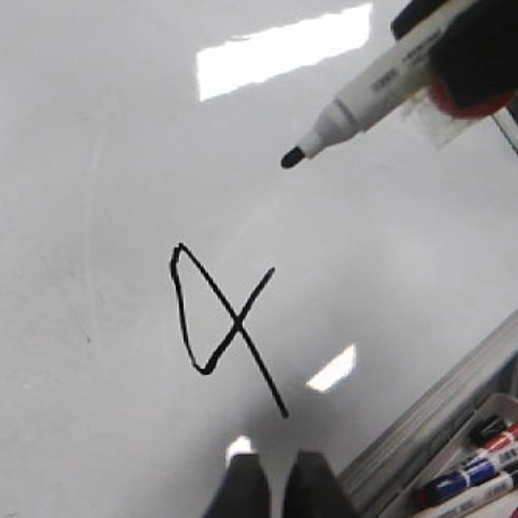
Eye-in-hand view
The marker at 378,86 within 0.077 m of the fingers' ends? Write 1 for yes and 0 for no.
0
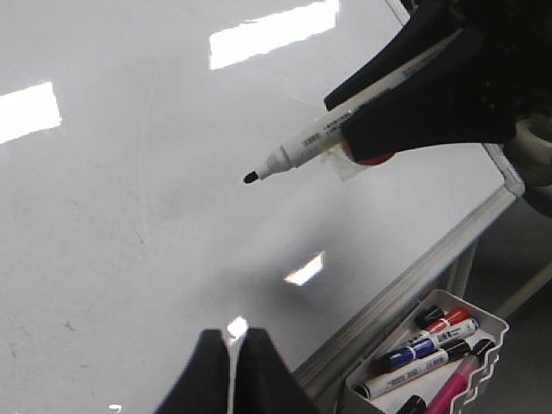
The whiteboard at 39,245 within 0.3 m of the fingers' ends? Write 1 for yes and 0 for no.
1
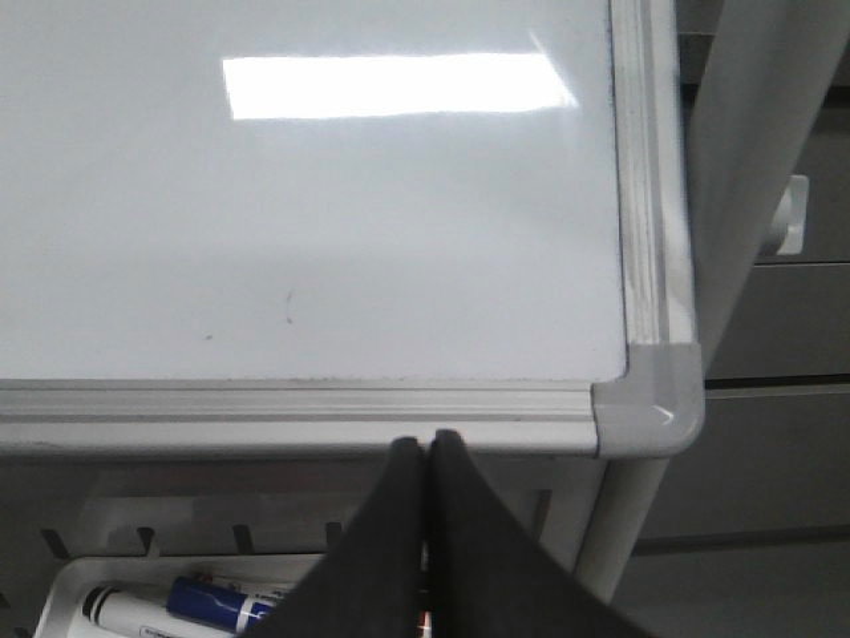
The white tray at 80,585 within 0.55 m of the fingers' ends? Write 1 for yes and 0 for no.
1
